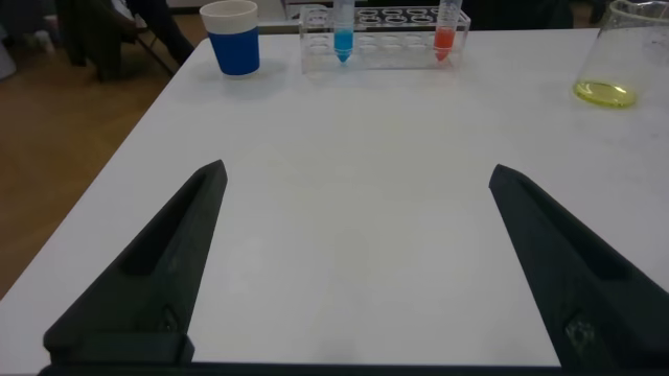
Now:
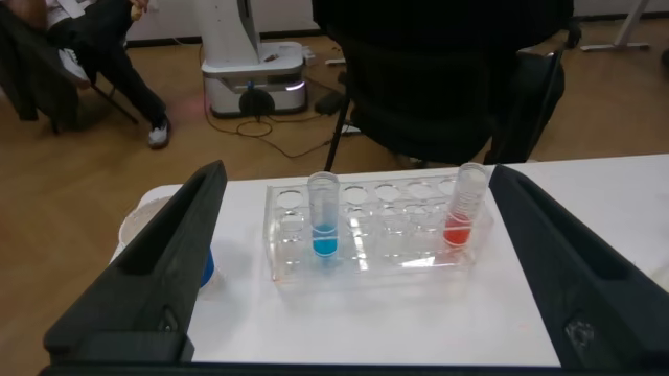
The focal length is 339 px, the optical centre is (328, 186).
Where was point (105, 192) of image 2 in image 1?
hidden
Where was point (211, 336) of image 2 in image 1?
[259, 93]
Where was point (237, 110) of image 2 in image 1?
hidden
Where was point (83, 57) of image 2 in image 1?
[129, 4]
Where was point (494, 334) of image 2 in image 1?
[467, 96]
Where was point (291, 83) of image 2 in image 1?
hidden
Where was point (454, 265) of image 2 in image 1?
[442, 69]
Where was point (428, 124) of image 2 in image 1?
hidden
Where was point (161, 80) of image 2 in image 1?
[194, 41]
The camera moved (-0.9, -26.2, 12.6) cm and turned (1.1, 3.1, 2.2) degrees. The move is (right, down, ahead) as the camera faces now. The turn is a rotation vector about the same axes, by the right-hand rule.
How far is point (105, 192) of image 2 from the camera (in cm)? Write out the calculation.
Same point in image 1: hidden, so can't triangulate
Estimated depth: about 155.6 cm
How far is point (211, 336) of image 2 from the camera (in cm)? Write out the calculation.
Same point in image 1: (259, 93)
Lens distortion: small
Without the rotation = (259, 93) rotated by (-1.1, -3.1, -2.2) degrees = (237, 102)
Disparity in y = 102 - 336 = -234 px
Pixels from centre = 102 - 186 = -84 px
Depth = (focal length * move down - pixels from centre * move ahead) / disparity = (339 * (-26.2) - (-84) * 12.6) / (-234) = (-8881.8 - (-1058.4)) / (-234) = -7823.4 / (-234) = 33.4 cm
